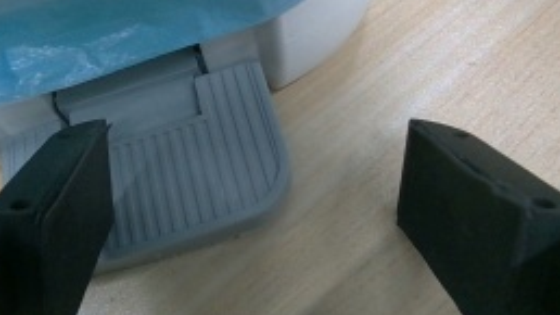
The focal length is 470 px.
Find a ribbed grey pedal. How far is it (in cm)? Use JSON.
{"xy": [200, 166], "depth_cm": 11.0}
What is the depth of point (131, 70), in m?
0.122
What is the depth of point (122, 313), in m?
0.108
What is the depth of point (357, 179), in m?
0.116
